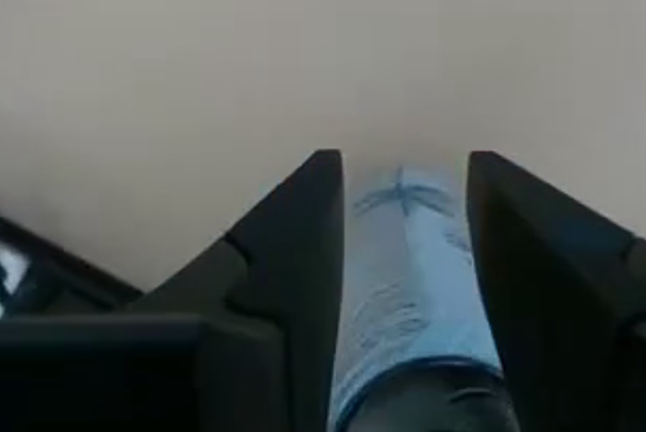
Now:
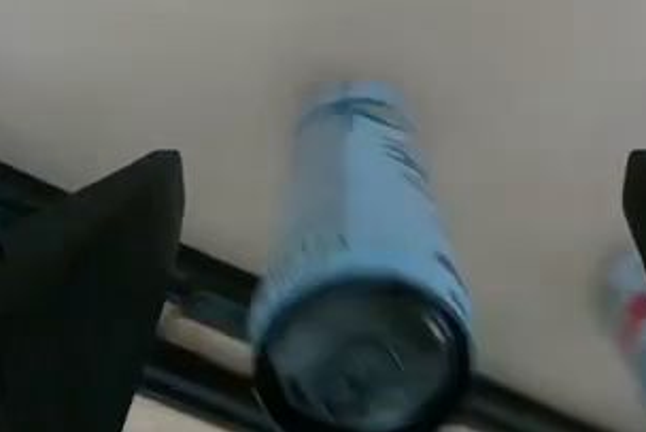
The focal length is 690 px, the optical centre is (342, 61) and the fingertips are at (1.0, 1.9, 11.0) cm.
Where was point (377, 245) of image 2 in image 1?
[451, 331]
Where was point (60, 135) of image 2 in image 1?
[102, 204]
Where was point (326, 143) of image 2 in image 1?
[390, 227]
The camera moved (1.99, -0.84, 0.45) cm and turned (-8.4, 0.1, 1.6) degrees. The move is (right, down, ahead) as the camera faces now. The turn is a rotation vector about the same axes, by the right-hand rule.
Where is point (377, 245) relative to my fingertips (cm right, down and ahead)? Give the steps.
Same point in image 1: (451, 331)
Lens distortion: small
With the camera's turn undone = (451, 331) rotated by (8.4, -0.1, -1.6) degrees = (451, 217)
Shift in x = 451 - 377 = 74 px
Pixels from centre = 451 - 342 = 109 px
Depth = (focal length * move right - pixels from centre * move ahead) / shift = (690 * 1.99 - 109 * 0.45) / 74 = (1373.1 - 49.05) / 74 = 1324.05 / 74 = 17.9 cm
Right of the camera = (x - centre x) * depth / focal length = (377 - 342) * 17.9 / 690 = 0.9 cm
Down from the camera = (y - centre y) * depth / focal length = (245 - 61) * 17.9 / 690 = 4.8 cm
Offset = (right, down, depth) - fingertips = (0.9, 4.8, 17.9) - (1.0, 1.9, 11.0) = (-0.1, 2.9, 6.9) cm
Would the fingertips close on that exact spot? no
